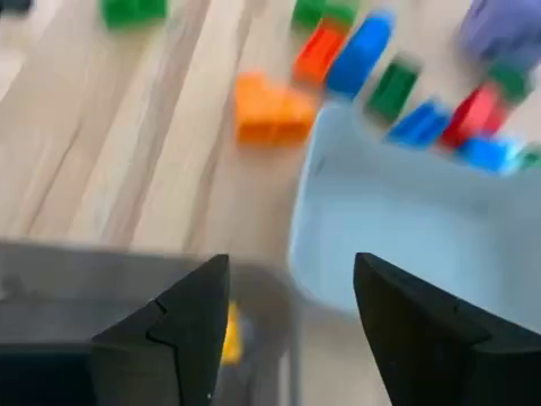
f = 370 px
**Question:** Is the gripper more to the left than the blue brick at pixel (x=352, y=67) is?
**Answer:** Yes

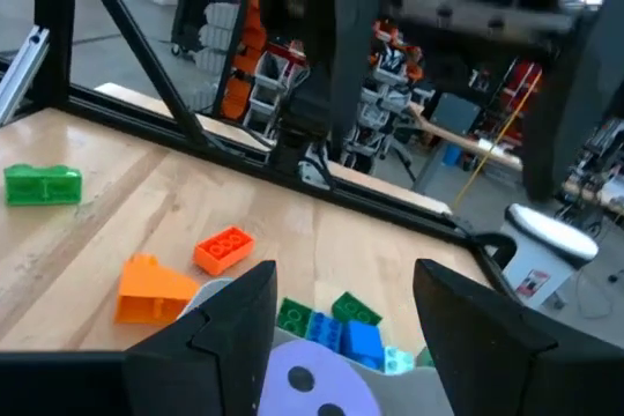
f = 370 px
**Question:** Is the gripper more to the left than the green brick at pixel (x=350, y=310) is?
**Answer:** Yes

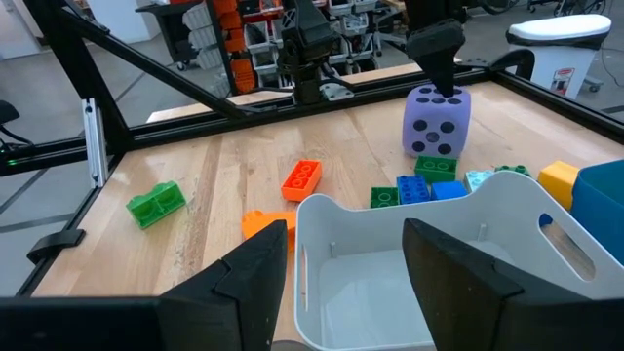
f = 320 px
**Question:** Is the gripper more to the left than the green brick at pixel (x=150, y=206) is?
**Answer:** No

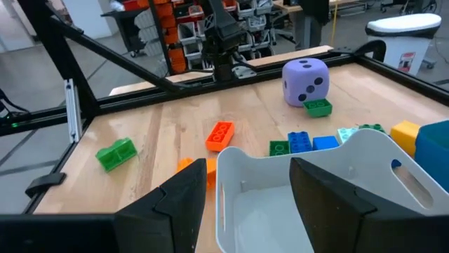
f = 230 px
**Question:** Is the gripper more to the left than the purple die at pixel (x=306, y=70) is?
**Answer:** Yes

